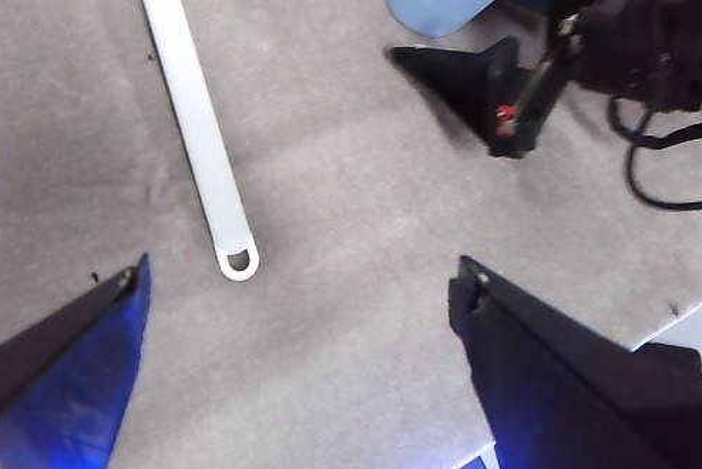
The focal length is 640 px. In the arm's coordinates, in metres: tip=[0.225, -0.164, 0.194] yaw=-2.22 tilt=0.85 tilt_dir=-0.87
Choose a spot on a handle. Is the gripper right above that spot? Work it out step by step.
Handle: pixel (232, 241)
Where the gripper would land: (206, 387)
Error right in the image ≈ 0.007 m
Error up in the image ≈ 0.065 m
Image right, in the arm's axes = (cos(yaw), sin(yaw)) = (cos(-2.22), sin(-2.22)) = (-0.605, -0.797)
Image up, in the arm's axes = (-sin(yaw), cos(yaw)) = (0.797, -0.605)
Move = error right × image right + error up × image up = 0.007 × (-0.605, -0.797) + 0.065 × (0.797, -0.605) = (0.048, -0.045) m
Target = tip + move = (0.225, -0.164) + (0.048, -0.045) = (0.273, -0.209) m
Distance to move = √(0.048² + (-0.045)²) = 0.066 m
Lined up (within 0.02 m)? 0.066 ≥ 0.02, so no
